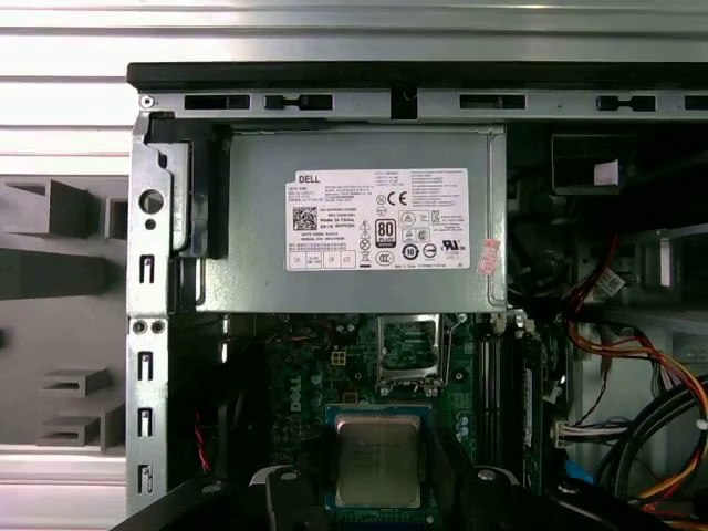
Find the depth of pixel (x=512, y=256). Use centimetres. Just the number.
33.1
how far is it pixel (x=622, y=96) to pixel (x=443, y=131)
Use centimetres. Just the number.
7.3
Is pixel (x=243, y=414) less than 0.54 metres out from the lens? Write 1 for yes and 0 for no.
1
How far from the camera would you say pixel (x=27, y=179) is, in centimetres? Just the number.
34.8
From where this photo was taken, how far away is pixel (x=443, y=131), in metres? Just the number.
0.186
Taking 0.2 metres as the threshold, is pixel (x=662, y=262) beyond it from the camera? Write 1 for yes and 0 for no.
1
